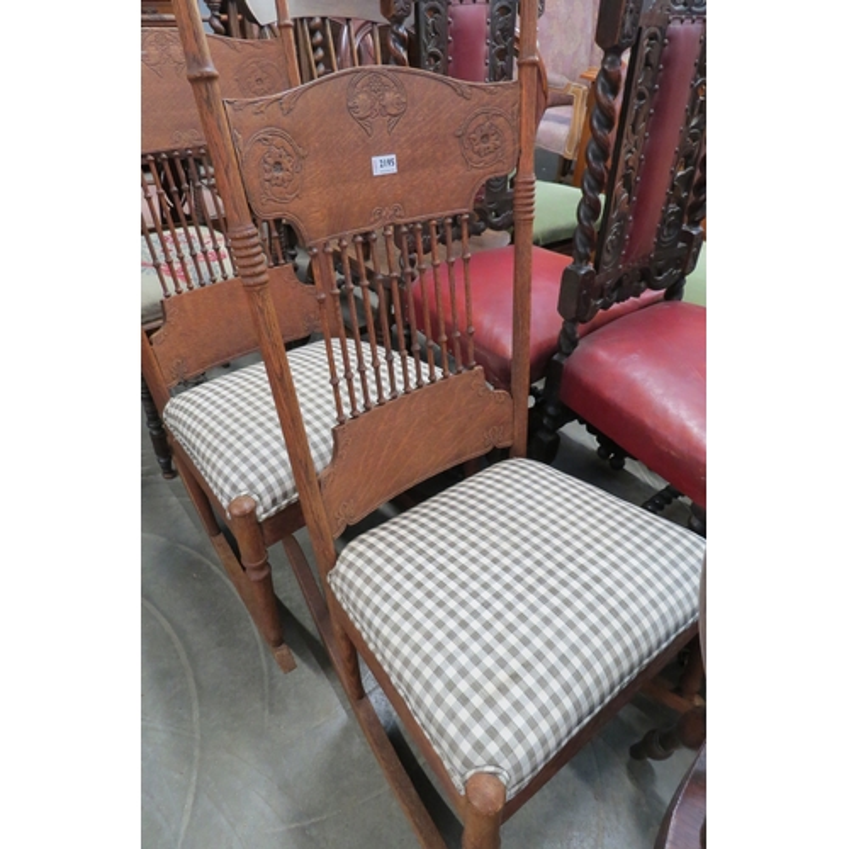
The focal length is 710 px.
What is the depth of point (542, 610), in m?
0.810
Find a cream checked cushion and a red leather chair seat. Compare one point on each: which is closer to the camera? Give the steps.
Cream checked cushion: at (517, 612), depth: about 81.0 cm
Red leather chair seat: at (501, 308), depth: about 132.6 cm
Comparison: 81.0 < 132.6
Closer: cream checked cushion
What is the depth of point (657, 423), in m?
1.092
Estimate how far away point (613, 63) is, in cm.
97.4
